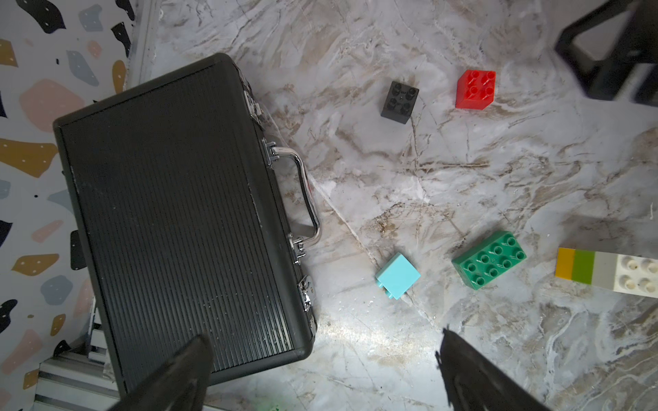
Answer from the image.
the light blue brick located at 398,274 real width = 3.9 cm
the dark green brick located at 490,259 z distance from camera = 24.9 cm
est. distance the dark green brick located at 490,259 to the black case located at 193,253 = 30.8 cm
